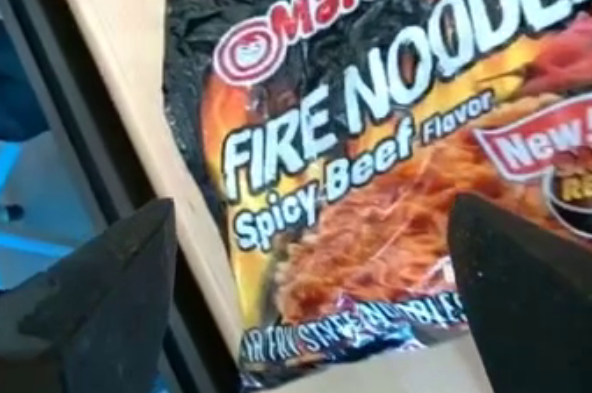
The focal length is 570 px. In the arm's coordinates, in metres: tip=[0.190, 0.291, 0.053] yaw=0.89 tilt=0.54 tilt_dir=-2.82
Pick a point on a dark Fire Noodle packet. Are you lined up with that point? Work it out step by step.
Dark Fire Noodle packet: pixel (452, 107)
Spot straight below the gripper: (351, 198)
Error right in the picture ≈ 0.022 m
Error up in the picture ≈ 0.022 m
Picture right, in the arm's axes = (cos(yaw), sin(yaw)) = (cos(0.89), sin(0.89)) = (0.629, 0.777)
Picture up, in the arm's axes = (-sin(yaw), cos(yaw)) = (-0.777, 0.629)
Move = error right × picture right + error up × picture up = 0.022 × (0.629, 0.777) + 0.022 × (-0.777, 0.629) = (-0.003, 0.031) m
Target = tip + move = (0.190, 0.291) + (-0.003, 0.031) = (0.187, 0.322) m
Length of the move = √((-0.003)² + 0.031²) = 0.031 m
Lined up (within 0.02 m)? 0.031 ≥ 0.02, so no
